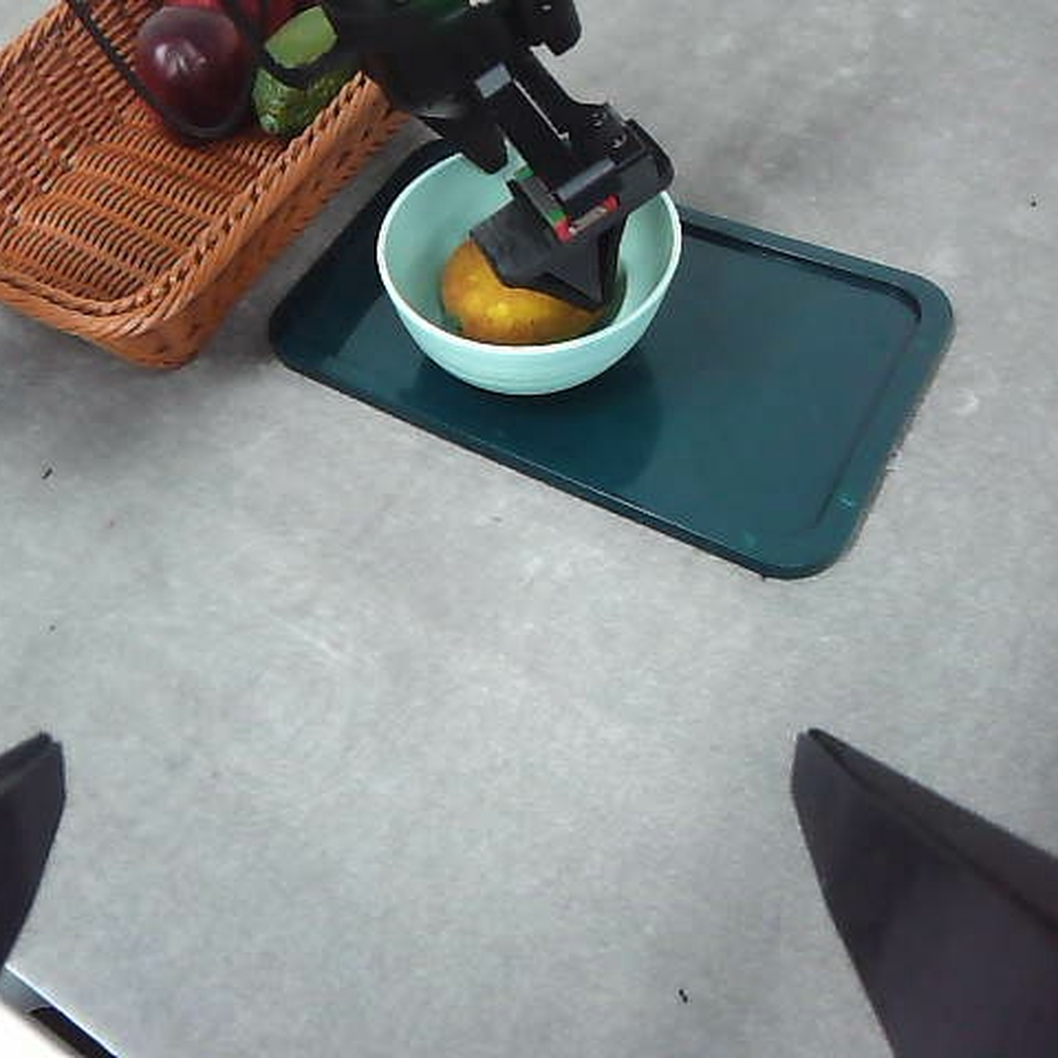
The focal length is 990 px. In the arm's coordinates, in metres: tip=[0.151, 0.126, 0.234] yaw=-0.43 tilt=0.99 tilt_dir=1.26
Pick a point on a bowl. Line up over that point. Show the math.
Bowl: pixel (450, 197)
Spot straight below the gripper: (544, 1035)
Offset right in the picture ≈ -0.018 m
Offset up in the picture ≈ 0.313 m
Picture right, in the arm's axes = (cos(yaw), sin(yaw)) = (cos(-0.43), sin(-0.43)) = (0.909, -0.417)
Picture up, in the arm's axes = (-sin(yaw), cos(yaw)) = (0.417, 0.909)
Move = offset right × picture right + offset up × picture up = -0.018 × (0.909, -0.417) + 0.313 × (0.417, 0.909) = (0.114, 0.292) m
Goal = tip + move = (0.151, 0.126) + (0.114, 0.292) = (0.265, 0.418) m
Length of the move = √(0.114² + 0.292²) = 0.313 m
Lined up already (within 0.02 m)? 0.313 ≥ 0.02, so no
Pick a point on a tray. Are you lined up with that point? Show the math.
Tray: pixel (746, 430)
Spot straight below the gripper: (544, 1035)
Offset right in the picture ≈ 0.094 m
Offset up in the picture ≈ 0.215 m
Picture right, in the arm's axes = (cos(yaw), sin(yaw)) = (cos(-0.43), sin(-0.43)) = (0.909, -0.417)
Picture up, in the arm's axes = (-sin(yaw), cos(yaw)) = (0.417, 0.909)
Move = offset right × picture right + offset up × picture up = 0.094 × (0.909, -0.417) + 0.215 × (0.417, 0.909) = (0.175, 0.156) m
Goal = tip + move = (0.151, 0.126) + (0.175, 0.156) = (0.326, 0.282) m
Length of the move = √(0.175² + 0.156²) = 0.234 m
Lined up (within 0.02 m)? 0.234 ≥ 0.02, so no
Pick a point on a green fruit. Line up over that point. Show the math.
Green fruit: pixel (285, 109)
Spot straight below the gripper: (544, 1035)
Offset right in the picture ≈ -0.096 m
Offset up in the picture ≈ 0.384 m
Picture right, in the arm's axes = (cos(yaw), sin(yaw)) = (cos(-0.43), sin(-0.43)) = (0.909, -0.417)
Picture up, in the arm's axes = (-sin(yaw), cos(yaw)) = (0.417, 0.909)
Move = offset right × picture right + offset up × picture up = -0.096 × (0.909, -0.417) + 0.384 × (0.417, 0.909) = (0.073, 0.389) m
Goal = tip + move = (0.151, 0.126) + (0.073, 0.389) = (0.224, 0.515) m
Length of the move = √(0.073² + 0.389²) = 0.396 m
Lined up already (within 0.02 m)? 0.396 ≥ 0.02, so no
